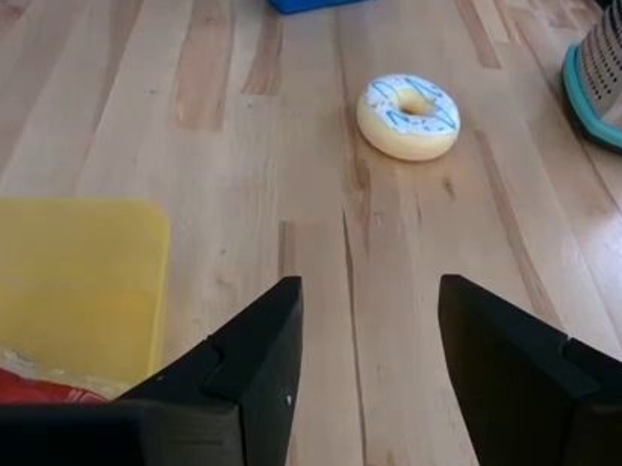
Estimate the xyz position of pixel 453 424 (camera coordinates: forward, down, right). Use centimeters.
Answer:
(26.5, 10.3, 7.7)

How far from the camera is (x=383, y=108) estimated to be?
36.7cm

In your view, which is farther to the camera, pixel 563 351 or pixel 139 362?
pixel 139 362

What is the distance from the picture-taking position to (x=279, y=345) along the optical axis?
7.6cm

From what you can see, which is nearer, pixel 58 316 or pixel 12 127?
pixel 58 316

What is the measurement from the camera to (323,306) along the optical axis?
11.65 inches

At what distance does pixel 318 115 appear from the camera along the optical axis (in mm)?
397

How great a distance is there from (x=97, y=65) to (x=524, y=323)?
1.330 feet

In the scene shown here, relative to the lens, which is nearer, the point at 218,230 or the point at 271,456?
the point at 271,456

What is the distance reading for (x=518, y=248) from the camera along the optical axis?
34.3cm

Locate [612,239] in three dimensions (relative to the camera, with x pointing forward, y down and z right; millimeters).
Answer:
(360, 5, 228)

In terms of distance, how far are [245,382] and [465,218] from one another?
1.035ft

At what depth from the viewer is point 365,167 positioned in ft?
1.216

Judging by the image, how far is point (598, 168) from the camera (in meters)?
0.408

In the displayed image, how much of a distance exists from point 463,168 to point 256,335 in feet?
1.119

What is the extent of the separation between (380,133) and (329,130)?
0.148 ft

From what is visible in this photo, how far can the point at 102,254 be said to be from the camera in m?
0.262
